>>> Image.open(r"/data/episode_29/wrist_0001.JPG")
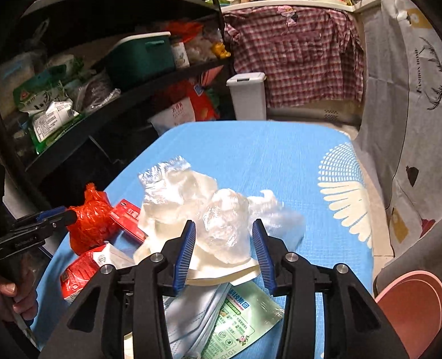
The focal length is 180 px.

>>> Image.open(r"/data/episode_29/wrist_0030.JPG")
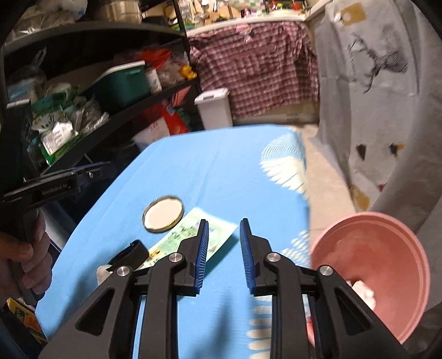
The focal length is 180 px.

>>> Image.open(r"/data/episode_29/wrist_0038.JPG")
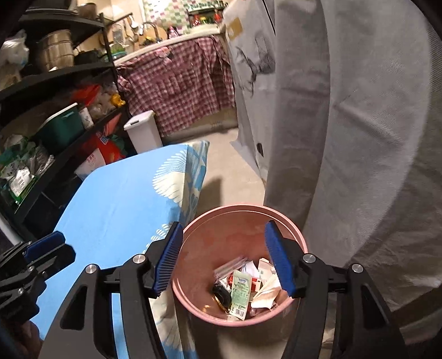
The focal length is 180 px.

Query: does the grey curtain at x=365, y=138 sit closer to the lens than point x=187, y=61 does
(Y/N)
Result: Y
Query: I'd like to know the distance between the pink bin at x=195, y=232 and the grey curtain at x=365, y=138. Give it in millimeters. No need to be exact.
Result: 351 mm
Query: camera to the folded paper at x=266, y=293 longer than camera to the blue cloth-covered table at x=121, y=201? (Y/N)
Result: N
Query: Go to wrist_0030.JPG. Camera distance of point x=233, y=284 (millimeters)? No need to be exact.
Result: 171 mm
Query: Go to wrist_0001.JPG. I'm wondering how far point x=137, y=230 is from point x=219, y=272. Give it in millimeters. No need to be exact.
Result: 120 mm
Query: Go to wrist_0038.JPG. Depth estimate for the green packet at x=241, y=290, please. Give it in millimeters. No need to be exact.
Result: 364 mm
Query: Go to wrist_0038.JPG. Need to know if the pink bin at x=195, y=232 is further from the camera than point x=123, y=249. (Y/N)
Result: Y
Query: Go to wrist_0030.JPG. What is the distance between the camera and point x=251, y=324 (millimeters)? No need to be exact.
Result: 130 mm
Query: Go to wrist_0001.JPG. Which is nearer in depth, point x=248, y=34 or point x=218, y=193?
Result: Point x=218, y=193
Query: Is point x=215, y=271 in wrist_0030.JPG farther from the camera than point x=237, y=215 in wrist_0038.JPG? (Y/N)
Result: N
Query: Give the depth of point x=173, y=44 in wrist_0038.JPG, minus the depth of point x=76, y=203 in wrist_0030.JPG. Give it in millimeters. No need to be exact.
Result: 456 mm
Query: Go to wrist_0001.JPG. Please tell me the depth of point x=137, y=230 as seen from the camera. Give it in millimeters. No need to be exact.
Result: 178 mm
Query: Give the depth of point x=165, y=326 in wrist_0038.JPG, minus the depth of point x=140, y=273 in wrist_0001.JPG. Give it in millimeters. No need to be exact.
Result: 110 mm
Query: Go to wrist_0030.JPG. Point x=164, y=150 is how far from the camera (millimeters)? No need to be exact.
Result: 509 mm
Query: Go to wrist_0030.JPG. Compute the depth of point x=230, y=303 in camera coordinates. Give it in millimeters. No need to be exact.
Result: 153 mm
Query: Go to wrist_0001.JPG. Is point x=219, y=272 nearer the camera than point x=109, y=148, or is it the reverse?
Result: Point x=219, y=272
